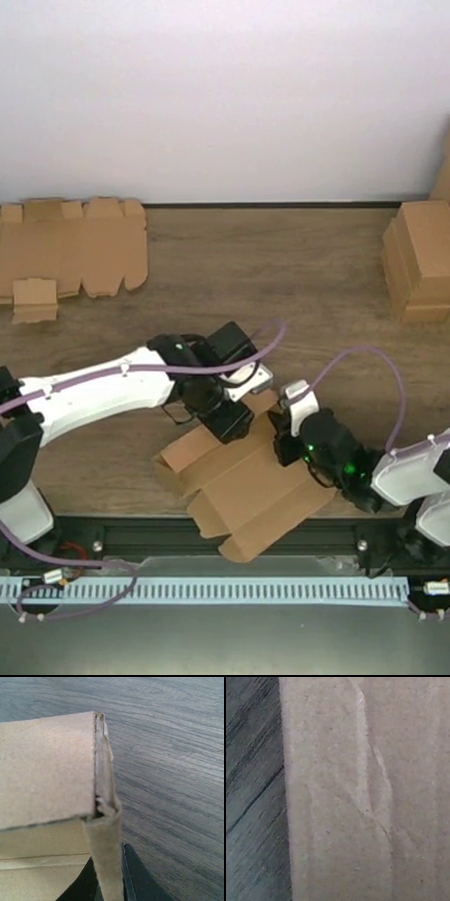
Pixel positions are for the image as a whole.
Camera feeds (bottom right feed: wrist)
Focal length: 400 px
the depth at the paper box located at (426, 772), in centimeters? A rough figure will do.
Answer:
It's about 6 cm away.
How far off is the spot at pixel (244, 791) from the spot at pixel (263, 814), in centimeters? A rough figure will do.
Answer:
Close to 1 cm.
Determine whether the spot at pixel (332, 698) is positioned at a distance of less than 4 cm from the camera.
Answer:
no
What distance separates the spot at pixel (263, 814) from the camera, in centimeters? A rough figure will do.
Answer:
I'd say 16 cm.
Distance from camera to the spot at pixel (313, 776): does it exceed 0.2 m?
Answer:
no
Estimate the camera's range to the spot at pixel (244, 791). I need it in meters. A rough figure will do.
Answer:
0.16 m, roughly.
